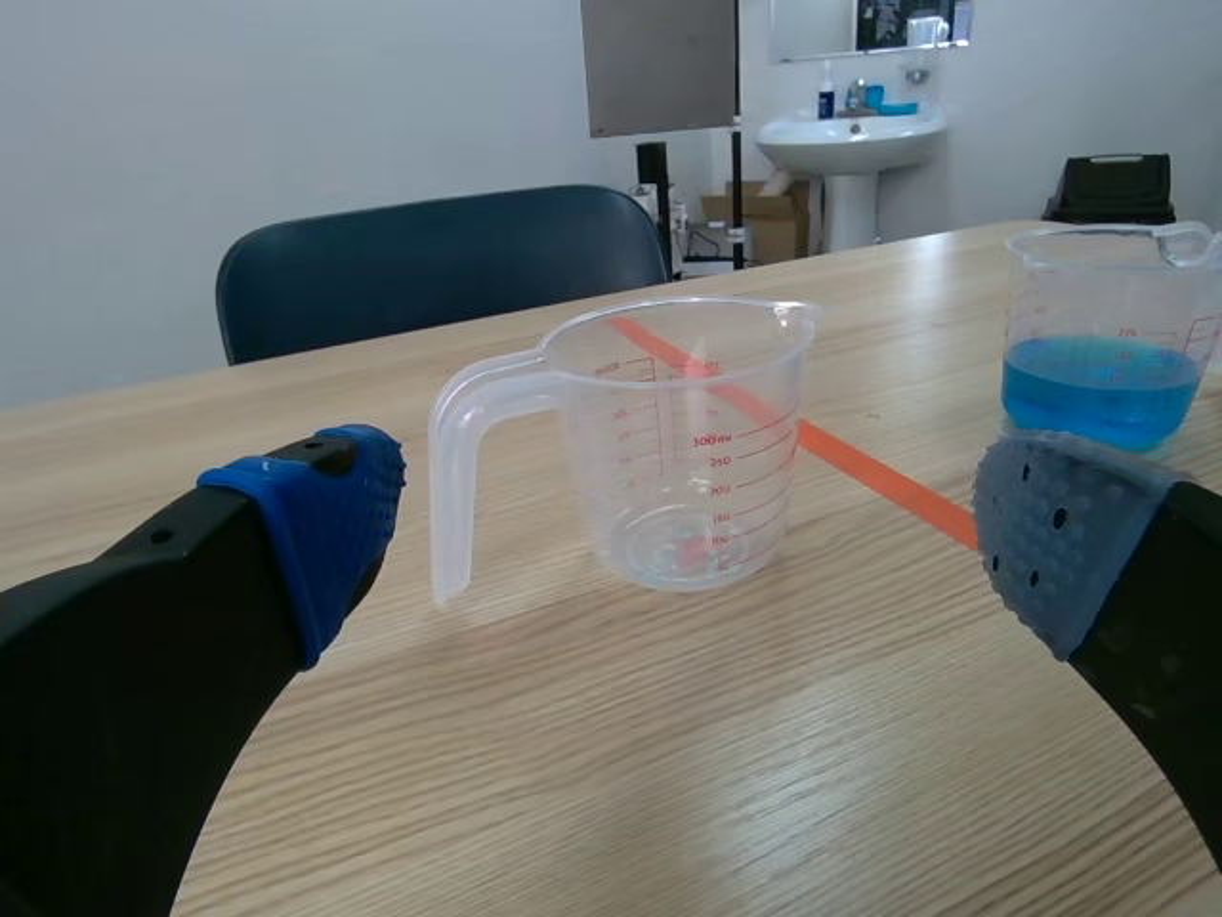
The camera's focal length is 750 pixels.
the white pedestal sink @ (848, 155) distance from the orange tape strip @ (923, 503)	2.321 m
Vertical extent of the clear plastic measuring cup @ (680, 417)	0.088 m
